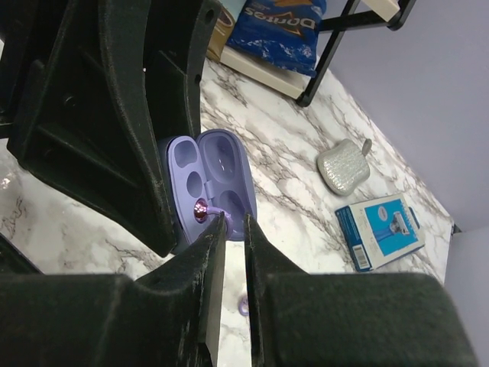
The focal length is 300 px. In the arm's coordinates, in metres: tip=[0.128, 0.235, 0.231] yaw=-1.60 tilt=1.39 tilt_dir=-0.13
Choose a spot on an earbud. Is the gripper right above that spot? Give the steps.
Earbud: pixel (202, 210)
Spot straight below the gripper: (135, 289)
Gap right in the picture ≈ -0.013 m, after correcting for the viewing angle (in raw pixels, the point is right of the landing spot)
Gap up in the picture ≈ 0.009 m
Picture right, in the arm's axes = (cos(yaw), sin(yaw)) = (cos(-1.60), sin(-1.60)) = (-0.029, -1.000)
Picture up, in the arm's axes = (-sin(yaw), cos(yaw)) = (1.000, -0.029)
Move = gap right · picture right + gap up · picture up = -0.013 · (-0.029, -1.000) + 0.009 · (1.000, -0.029) = (0.009, 0.013) m
New position = tip + move = (0.128, 0.235) + (0.009, 0.013) = (0.137, 0.248) m
Distance to move = √(0.009² + 0.013²) = 0.016 m
Lined up (within 0.02 m)? 0.016 < 0.02, so yes
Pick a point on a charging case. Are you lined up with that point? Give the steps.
Charging case: pixel (208, 168)
Spot straight below the gripper: (135, 289)
Gap right in the picture ≈ -0.014 m, after correcting for the viewing angle (in raw pixels, the point is right of the landing spot)
Gap up in the picture ≈ 0.031 m
Picture right, in the arm's axes = (cos(yaw), sin(yaw)) = (cos(-1.60), sin(-1.60)) = (-0.029, -1.000)
Picture up, in the arm's axes = (-sin(yaw), cos(yaw)) = (1.000, -0.029)
Move = gap right · picture right + gap up · picture up = -0.014 · (-0.029, -1.000) + 0.031 · (1.000, -0.029) = (0.031, 0.013) m
New position = tip + move = (0.128, 0.235) + (0.031, 0.013) = (0.159, 0.248) m
Distance to move = √(0.031² + 0.013²) = 0.034 m
Lined up (within 0.02 m)? 0.034 ≥ 0.02, so no
